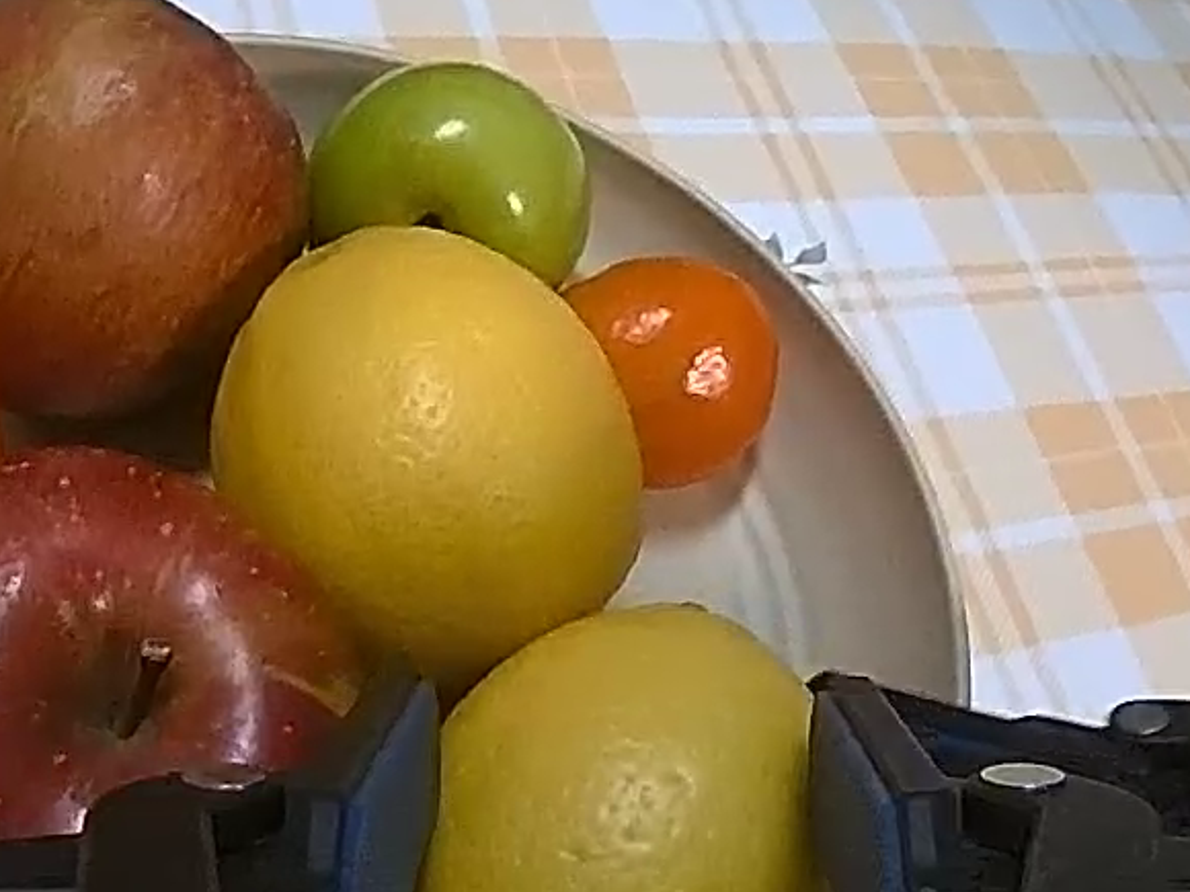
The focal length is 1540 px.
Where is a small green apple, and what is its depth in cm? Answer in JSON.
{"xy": [448, 189], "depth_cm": 22.5}
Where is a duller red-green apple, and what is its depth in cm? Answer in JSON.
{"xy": [87, 189], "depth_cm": 19.6}
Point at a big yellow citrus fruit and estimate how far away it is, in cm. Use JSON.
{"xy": [620, 845], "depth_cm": 15.6}
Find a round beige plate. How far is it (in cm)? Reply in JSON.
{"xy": [848, 478], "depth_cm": 24.4}
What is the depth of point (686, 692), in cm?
16.8
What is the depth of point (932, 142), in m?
0.334
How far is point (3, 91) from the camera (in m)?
0.195
